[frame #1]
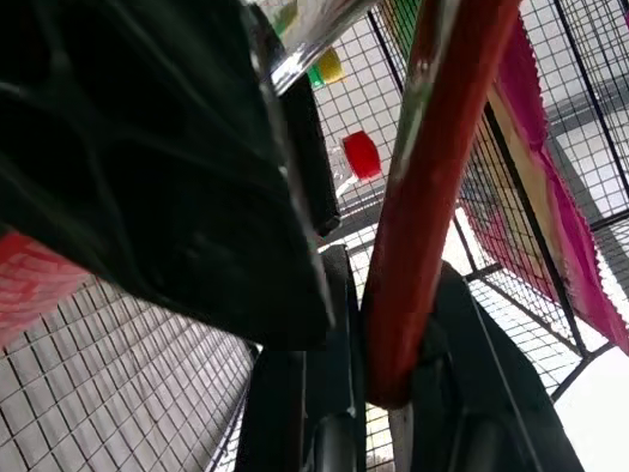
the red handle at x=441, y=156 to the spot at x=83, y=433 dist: 19.5 centimeters
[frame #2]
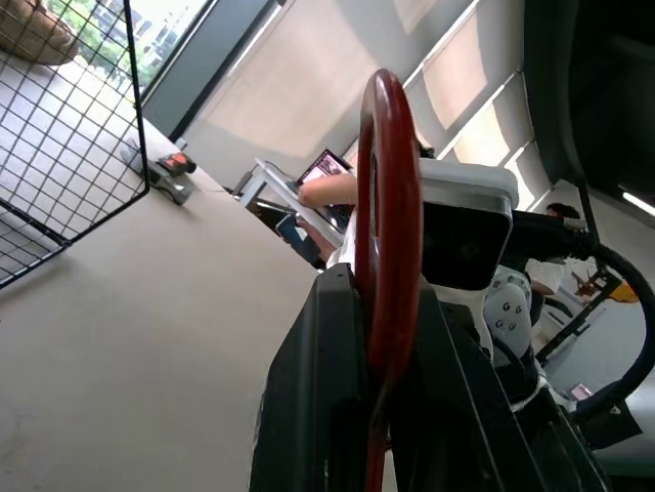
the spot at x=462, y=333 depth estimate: 7.0 centimeters
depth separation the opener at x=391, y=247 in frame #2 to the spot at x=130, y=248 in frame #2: 27.7 centimeters
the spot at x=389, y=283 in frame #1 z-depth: 6.3 centimeters
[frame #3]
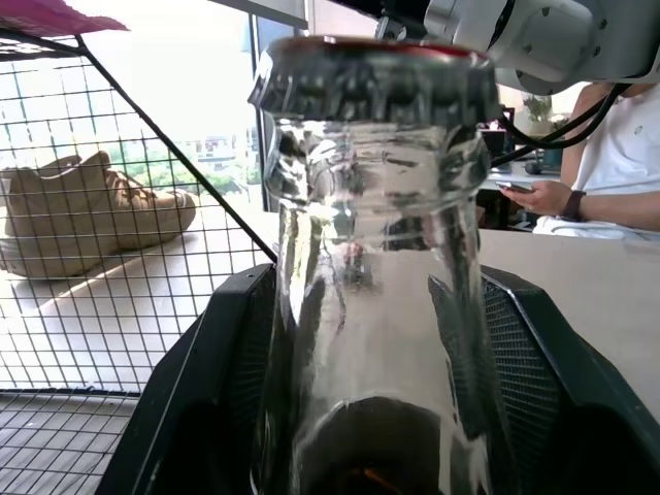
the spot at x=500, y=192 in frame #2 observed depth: 13.9 centimeters
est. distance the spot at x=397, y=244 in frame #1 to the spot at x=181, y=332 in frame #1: 27.0 centimeters
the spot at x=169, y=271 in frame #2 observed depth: 35.0 centimeters
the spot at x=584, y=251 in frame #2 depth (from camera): 16.9 centimeters
